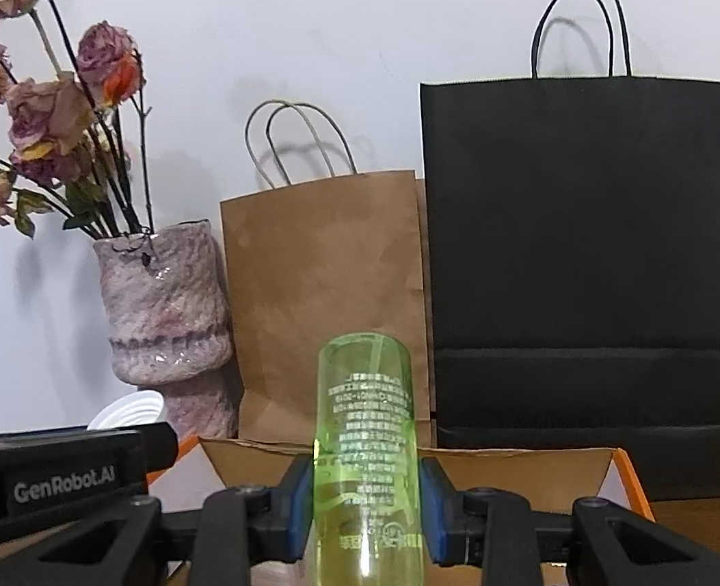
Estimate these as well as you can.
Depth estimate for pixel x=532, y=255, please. roughly 0.351 meters
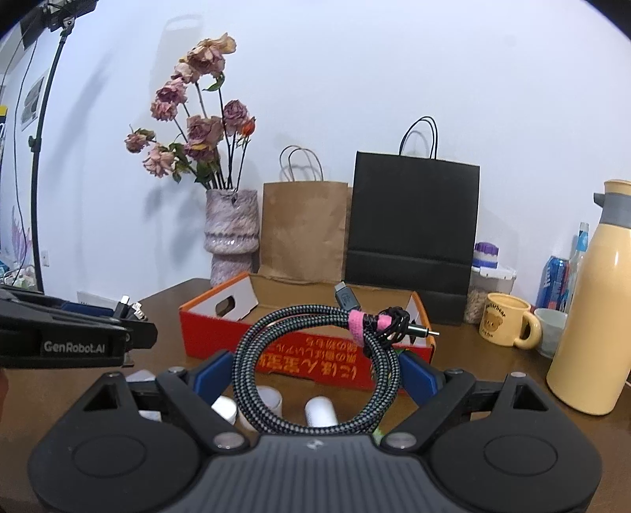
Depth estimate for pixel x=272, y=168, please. roughly 0.691 meters
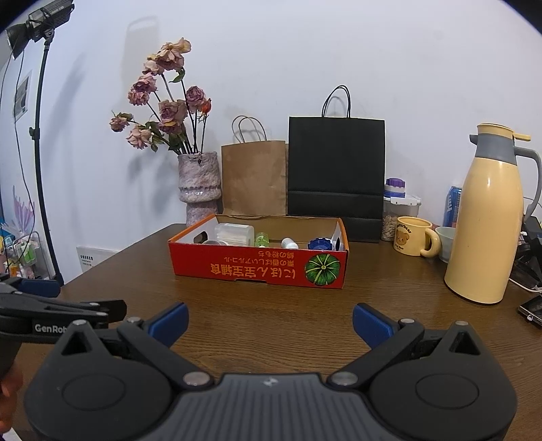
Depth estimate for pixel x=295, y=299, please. roughly 0.400 meters
